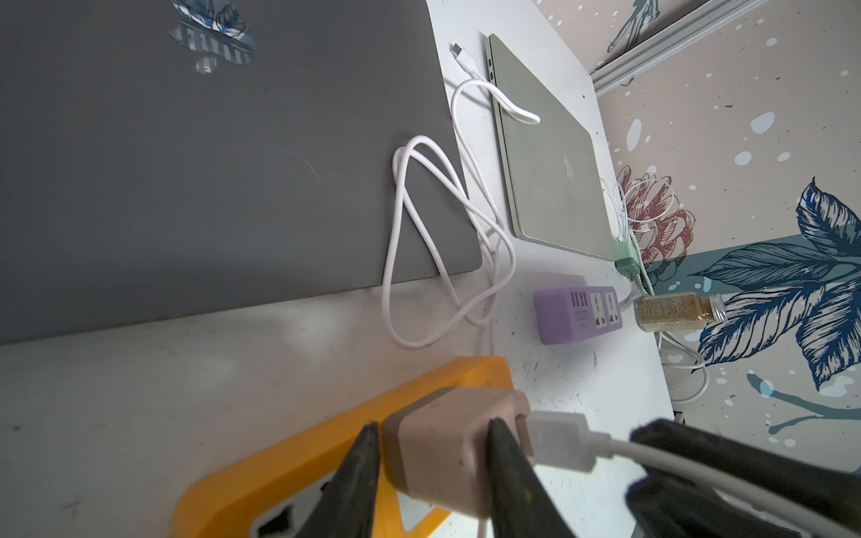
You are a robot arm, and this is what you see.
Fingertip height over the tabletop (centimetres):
6
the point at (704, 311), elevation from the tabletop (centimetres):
9
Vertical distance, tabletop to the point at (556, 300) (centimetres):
2
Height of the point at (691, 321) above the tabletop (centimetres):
7
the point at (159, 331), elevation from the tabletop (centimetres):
0
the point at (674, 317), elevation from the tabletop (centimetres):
5
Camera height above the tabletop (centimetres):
14
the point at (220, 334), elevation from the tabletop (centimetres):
0
